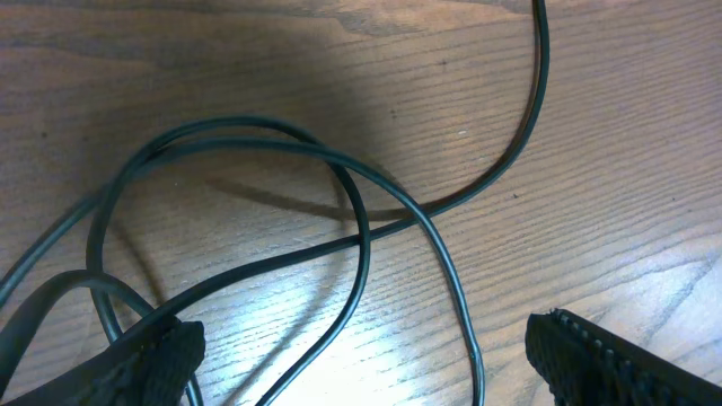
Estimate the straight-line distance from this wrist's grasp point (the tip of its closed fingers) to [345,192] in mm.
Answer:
83

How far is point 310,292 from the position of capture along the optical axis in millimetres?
164

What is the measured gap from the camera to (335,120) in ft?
0.544

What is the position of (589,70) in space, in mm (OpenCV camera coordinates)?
(133, -79, 214)

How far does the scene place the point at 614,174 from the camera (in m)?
0.222

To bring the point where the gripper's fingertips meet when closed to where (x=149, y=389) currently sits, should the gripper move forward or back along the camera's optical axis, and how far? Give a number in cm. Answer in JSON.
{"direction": "back", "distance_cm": 2.0}

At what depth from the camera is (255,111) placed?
0.155 metres

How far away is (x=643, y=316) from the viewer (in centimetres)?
23.4

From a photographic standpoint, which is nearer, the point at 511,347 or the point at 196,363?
the point at 196,363

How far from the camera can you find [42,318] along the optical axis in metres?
0.132

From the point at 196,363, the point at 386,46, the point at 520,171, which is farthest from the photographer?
the point at 520,171

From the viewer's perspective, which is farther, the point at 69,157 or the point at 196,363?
the point at 69,157

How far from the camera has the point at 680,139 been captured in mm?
241

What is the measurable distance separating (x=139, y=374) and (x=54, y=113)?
0.375 feet

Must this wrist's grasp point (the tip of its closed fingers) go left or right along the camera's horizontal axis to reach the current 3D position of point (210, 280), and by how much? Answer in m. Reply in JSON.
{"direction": "left", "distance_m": 0.062}

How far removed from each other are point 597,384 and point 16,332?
178 millimetres

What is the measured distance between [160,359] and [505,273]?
171 mm

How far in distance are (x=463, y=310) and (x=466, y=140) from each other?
8.7cm

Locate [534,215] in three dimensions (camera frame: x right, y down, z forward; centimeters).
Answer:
(9.5, 0.7, 20.3)

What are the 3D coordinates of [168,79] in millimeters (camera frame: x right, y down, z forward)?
(-77, -49, 144)

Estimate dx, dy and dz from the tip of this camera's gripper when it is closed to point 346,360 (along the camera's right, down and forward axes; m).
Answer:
(-0.007, 0.039, 0.075)

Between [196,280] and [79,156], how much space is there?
63 millimetres

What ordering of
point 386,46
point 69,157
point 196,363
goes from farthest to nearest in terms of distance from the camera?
point 386,46, point 69,157, point 196,363

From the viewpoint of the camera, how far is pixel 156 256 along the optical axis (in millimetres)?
144

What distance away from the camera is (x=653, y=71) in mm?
231

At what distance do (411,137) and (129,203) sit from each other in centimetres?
12.4

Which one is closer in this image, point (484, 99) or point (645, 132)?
point (484, 99)
